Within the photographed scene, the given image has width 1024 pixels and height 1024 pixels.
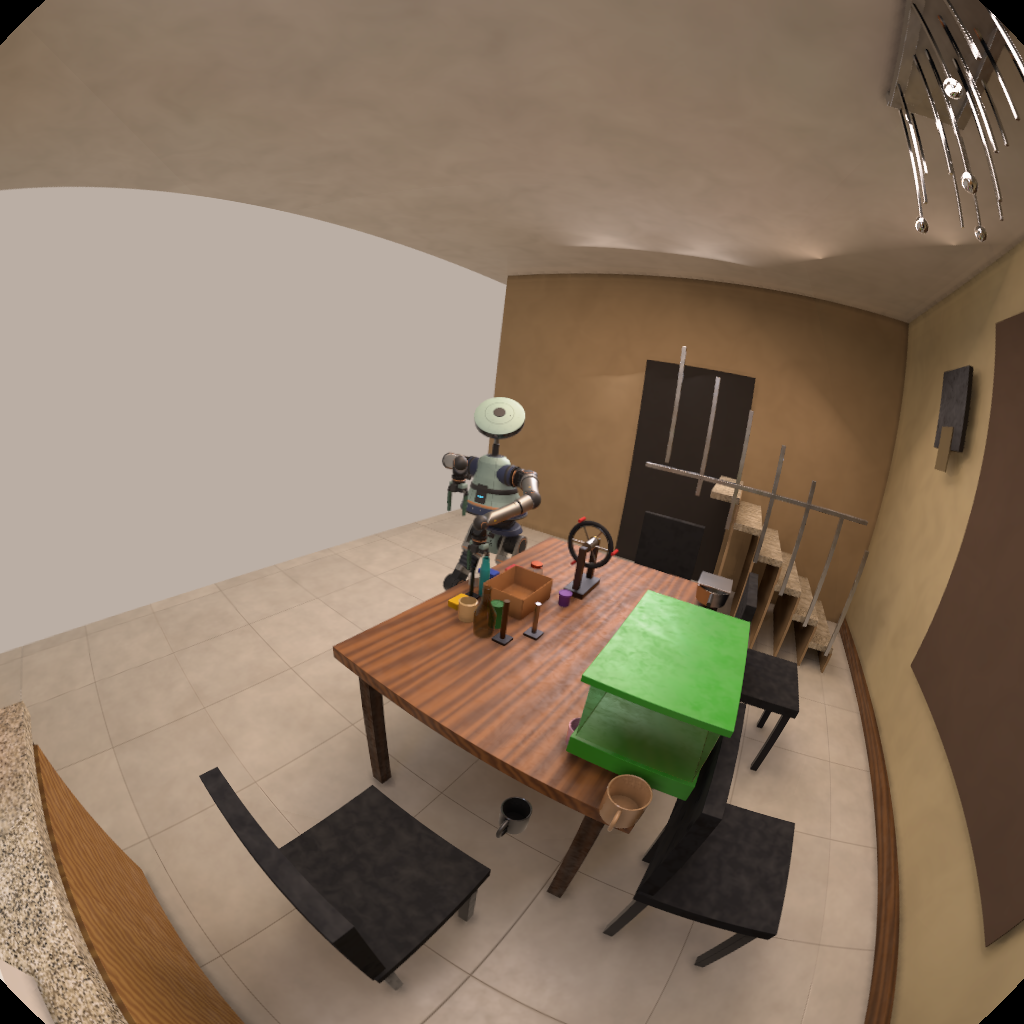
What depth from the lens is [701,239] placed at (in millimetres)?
2412

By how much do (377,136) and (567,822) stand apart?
11.233 ft

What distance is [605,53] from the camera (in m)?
0.81

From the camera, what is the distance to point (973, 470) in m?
1.28

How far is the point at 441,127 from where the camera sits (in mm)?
1433

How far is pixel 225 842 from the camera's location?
3.256 ft

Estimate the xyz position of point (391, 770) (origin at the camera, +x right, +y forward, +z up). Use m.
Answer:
(-0.548, 1.596, -1.176)

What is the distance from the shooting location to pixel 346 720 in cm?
183.8

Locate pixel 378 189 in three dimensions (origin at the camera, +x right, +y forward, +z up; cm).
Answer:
(-91.4, 216.1, 220.8)

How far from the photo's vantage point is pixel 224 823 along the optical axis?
3.519 feet

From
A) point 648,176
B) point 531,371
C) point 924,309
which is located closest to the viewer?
point 648,176

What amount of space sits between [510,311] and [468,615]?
4060 mm

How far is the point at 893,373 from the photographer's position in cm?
250.6

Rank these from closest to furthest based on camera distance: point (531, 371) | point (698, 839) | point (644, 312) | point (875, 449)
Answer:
point (698, 839), point (875, 449), point (644, 312), point (531, 371)

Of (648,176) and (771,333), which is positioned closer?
(648,176)

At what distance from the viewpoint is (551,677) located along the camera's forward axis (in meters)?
1.32

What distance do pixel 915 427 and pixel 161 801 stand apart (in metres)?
5.26

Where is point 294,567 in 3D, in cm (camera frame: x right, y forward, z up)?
(-190.1, 329.3, -48.5)

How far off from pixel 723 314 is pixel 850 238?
1.77 m

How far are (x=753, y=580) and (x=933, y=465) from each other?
6.002 feet

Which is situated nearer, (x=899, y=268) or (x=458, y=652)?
(x=458, y=652)

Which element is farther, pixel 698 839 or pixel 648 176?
pixel 648 176

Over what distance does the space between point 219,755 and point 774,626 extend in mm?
4066
